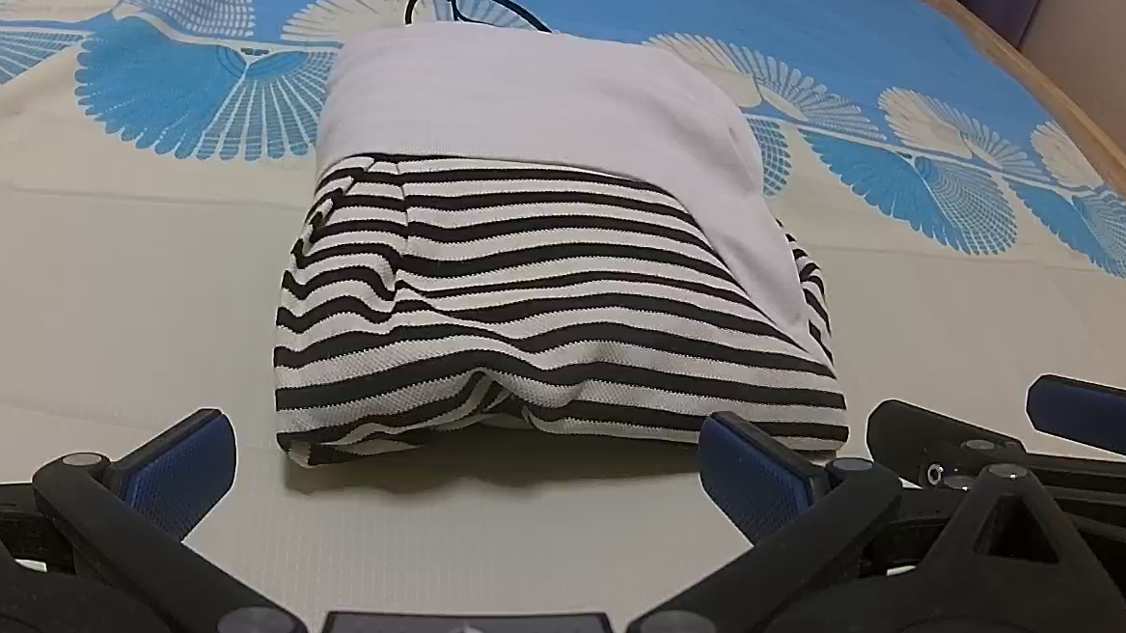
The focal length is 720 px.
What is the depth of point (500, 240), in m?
0.30
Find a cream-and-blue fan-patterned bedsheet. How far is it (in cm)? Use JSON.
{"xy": [17, 154], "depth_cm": 38.2}
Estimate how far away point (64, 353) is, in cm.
28.7
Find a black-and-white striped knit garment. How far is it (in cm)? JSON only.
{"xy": [452, 293], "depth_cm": 28.1}
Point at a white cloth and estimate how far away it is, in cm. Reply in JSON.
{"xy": [430, 89], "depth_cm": 36.8}
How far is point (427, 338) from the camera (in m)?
0.25
